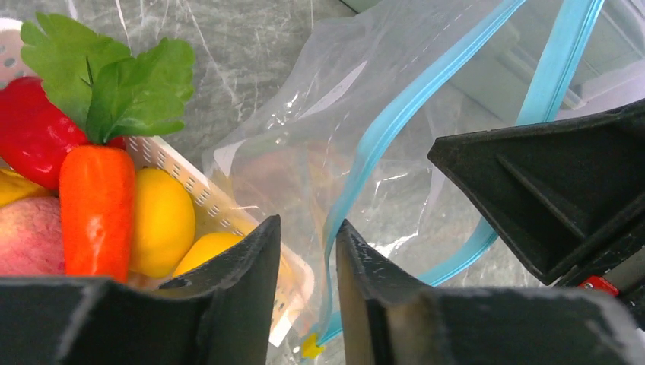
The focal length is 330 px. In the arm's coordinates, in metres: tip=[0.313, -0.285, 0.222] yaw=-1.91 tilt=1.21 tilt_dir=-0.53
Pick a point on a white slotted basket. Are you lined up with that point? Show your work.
White slotted basket: pixel (222, 217)
Where the gripper would land if lowered vertically: (221, 251)
Gap right in the picture: about -0.010 m
Gap up in the picture: about 0.026 m
Picture right, in the arm's axes = (cos(yaw), sin(yaw)) = (cos(-1.91), sin(-1.91)) = (-0.333, -0.943)
Picture up, in the arm's axes = (-sin(yaw), cos(yaw)) = (0.943, -0.333)
Move = gap right * picture right + gap up * picture up = -0.010 * (-0.333, -0.943) + 0.026 * (0.943, -0.333) = (0.028, 0.001) m
Target = tip + move = (0.313, -0.285) + (0.028, 0.001) = (0.341, -0.284) m
Length of the move = sqrt(0.028^2 + 0.001^2) = 0.028 m
Lined up (within 0.02 m)? 0.028 >= 0.02, so no
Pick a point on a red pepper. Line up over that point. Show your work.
Red pepper: pixel (41, 134)
Where the gripper would land if lowered vertically: (221, 251)
Gap right in the picture: about -0.140 m
Gap up in the picture: about 0.066 m
Picture right, in the arm's axes = (cos(yaw), sin(yaw)) = (cos(-1.91), sin(-1.91)) = (-0.333, -0.943)
Picture up, in the arm's axes = (-sin(yaw), cos(yaw)) = (0.943, -0.333)
Move = gap right * picture right + gap up * picture up = -0.140 * (-0.333, -0.943) + 0.066 * (0.943, -0.333) = (0.109, 0.110) m
Target = tip + move = (0.313, -0.285) + (0.109, 0.110) = (0.422, -0.175) m
Length of the move = sqrt(0.109^2 + 0.110^2) = 0.155 m
Lined up already (within 0.02 m)? 0.155 >= 0.02, so no
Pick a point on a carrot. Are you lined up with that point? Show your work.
Carrot: pixel (97, 169)
Where the gripper would land if lowered vertically: (221, 251)
Gap right in the picture: about -0.101 m
Gap up in the picture: about 0.042 m
Picture right, in the arm's axes = (cos(yaw), sin(yaw)) = (cos(-1.91), sin(-1.91)) = (-0.333, -0.943)
Picture up, in the arm's axes = (-sin(yaw), cos(yaw)) = (0.943, -0.333)
Move = gap right * picture right + gap up * picture up = -0.101 * (-0.333, -0.943) + 0.042 * (0.943, -0.333) = (0.073, 0.081) m
Target = tip + move = (0.313, -0.285) + (0.073, 0.081) = (0.386, -0.204) m
Length of the move = sqrt(0.073^2 + 0.081^2) = 0.109 m
Lined up (within 0.02 m)? 0.109 >= 0.02, so no
